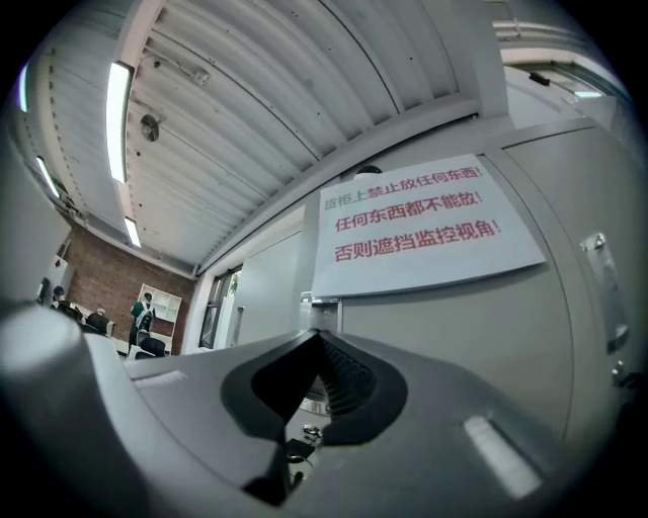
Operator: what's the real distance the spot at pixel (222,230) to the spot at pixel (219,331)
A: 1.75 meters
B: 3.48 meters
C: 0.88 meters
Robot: A
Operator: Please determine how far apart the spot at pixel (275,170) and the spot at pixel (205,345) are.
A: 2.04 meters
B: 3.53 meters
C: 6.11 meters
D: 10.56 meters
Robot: B
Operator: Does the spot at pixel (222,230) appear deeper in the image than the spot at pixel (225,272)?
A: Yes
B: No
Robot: B
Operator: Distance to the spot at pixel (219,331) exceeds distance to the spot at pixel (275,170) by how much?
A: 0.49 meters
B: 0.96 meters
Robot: B
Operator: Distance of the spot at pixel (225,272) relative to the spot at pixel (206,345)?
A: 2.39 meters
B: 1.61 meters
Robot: B
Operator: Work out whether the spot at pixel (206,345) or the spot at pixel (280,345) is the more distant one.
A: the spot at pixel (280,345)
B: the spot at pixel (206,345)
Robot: B
